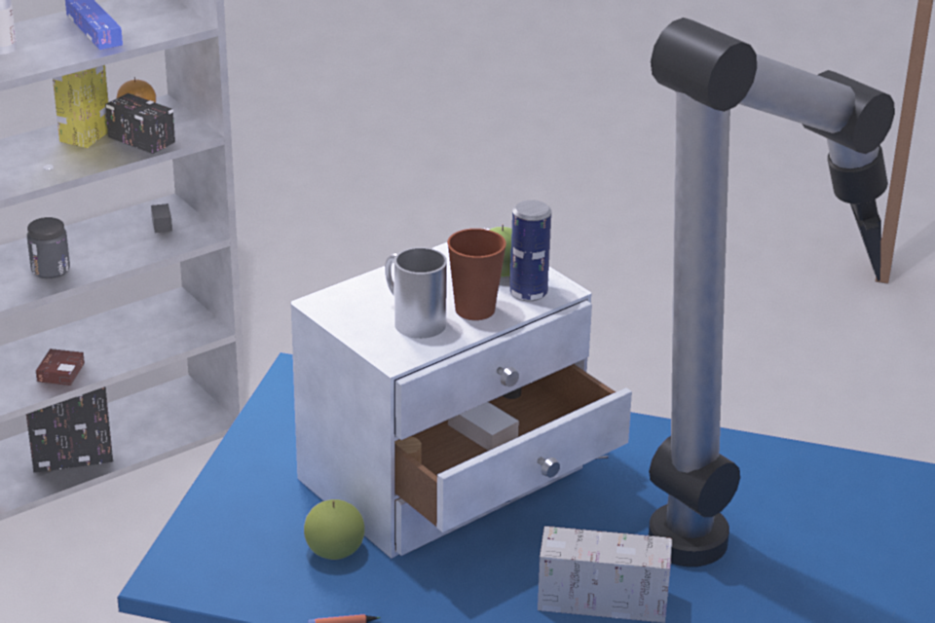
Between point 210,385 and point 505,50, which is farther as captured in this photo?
point 505,50

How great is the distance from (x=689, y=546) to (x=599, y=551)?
0.540 feet

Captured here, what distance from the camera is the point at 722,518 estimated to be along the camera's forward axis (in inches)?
103.02

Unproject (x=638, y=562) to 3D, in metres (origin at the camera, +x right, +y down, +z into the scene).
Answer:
(0.221, 0.325, 2.444)

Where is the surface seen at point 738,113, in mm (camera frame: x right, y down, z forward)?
(802, -586, 5580)

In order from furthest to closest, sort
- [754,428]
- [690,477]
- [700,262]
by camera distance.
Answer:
[754,428]
[690,477]
[700,262]

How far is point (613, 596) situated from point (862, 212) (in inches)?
24.35

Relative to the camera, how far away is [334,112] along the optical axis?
18.173ft

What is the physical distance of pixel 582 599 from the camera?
247.9 centimetres

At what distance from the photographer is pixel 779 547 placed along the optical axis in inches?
103.14

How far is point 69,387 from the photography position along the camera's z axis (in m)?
3.859

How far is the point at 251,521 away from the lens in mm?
2649

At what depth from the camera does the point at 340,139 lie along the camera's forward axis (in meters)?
5.390

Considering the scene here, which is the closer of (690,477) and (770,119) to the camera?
(690,477)

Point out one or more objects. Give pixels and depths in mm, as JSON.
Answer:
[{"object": "block", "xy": [486, 425], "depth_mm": 2620}, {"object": "mug", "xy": [419, 291], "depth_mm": 2470}]

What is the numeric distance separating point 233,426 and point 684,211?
878mm

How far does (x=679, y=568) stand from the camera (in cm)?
257.9

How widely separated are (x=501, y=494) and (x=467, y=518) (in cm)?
5.8
